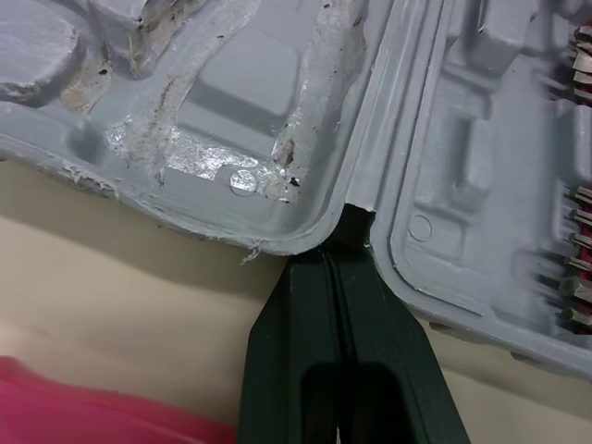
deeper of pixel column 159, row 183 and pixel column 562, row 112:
Pixel column 562, row 112
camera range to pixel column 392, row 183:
0.088 meters
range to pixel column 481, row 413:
0.099 meters
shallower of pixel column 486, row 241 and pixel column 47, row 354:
Pixel column 47, row 354
